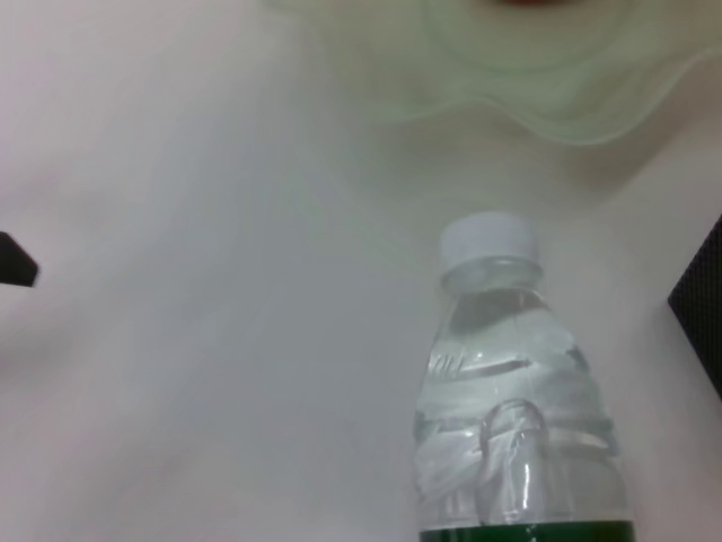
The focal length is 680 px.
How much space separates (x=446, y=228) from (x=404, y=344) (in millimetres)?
49

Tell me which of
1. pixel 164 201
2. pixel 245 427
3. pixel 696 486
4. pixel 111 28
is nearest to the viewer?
pixel 696 486

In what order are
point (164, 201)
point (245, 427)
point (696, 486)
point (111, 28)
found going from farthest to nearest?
1. point (111, 28)
2. point (164, 201)
3. point (245, 427)
4. point (696, 486)

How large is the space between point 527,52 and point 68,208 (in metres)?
0.209

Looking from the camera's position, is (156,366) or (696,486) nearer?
(696,486)

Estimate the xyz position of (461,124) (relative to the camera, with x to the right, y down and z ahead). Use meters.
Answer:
(0.038, -0.061, 0.282)

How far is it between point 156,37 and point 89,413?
0.181m

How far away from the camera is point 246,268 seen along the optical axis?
0.276 metres

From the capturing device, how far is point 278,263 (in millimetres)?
274

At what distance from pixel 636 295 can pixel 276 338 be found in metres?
0.133

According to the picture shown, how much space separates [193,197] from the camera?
0.294 meters

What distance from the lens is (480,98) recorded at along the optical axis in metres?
0.283

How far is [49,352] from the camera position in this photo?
0.279 metres

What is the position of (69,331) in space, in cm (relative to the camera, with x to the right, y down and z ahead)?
(-12.2, 2.4, 28.1)

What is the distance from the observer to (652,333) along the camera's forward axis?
23.8 centimetres

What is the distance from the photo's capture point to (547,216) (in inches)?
10.27

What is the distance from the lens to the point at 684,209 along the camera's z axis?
252 millimetres

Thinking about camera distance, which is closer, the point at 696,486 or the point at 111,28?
the point at 696,486

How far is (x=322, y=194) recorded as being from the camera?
28.3 cm

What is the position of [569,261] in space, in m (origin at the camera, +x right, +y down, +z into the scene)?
(0.074, -0.004, 0.253)

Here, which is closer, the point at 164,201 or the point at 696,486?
the point at 696,486

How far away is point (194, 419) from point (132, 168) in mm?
120

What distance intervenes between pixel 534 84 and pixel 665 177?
64mm
